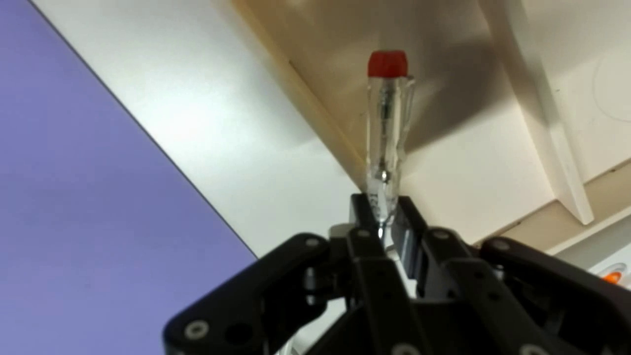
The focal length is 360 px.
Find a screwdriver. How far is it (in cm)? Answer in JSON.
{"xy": [387, 128], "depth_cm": 15.0}
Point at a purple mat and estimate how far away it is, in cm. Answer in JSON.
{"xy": [99, 197], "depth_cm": 19.2}
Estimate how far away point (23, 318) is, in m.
0.230
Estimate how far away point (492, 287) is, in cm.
9.3
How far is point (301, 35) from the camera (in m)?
0.158
